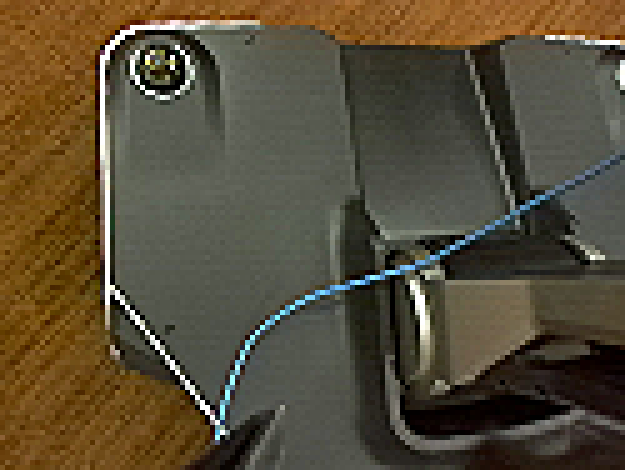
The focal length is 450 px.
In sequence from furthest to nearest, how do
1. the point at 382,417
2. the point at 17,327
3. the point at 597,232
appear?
the point at 17,327 → the point at 597,232 → the point at 382,417

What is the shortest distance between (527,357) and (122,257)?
325mm

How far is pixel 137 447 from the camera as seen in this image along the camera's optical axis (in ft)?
2.156

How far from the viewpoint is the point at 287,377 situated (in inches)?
15.19

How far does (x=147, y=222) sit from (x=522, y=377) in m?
0.321

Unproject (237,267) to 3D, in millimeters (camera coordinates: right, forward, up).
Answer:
(-65, 403, -29)

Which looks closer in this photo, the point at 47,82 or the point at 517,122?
the point at 517,122

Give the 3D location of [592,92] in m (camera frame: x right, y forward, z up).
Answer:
(0.337, 0.523, 0.172)

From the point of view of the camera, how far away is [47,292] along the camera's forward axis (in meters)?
0.657

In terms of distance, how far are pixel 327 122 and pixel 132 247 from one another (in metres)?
0.212

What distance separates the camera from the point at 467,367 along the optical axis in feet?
1.020

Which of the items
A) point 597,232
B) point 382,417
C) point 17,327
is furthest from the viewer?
point 17,327

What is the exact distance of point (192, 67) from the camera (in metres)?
0.428

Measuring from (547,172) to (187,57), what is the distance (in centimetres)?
39.4

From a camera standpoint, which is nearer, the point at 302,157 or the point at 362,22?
the point at 302,157

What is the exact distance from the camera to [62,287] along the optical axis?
0.661 meters

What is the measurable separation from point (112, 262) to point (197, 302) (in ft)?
0.256

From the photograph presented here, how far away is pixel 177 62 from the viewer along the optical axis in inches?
16.69

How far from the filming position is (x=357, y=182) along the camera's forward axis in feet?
1.424

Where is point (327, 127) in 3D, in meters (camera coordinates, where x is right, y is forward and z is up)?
(0.015, 0.443, 0.105)

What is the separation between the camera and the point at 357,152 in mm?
483

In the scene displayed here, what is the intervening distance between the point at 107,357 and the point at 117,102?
0.395 meters

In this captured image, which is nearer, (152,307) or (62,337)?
(152,307)
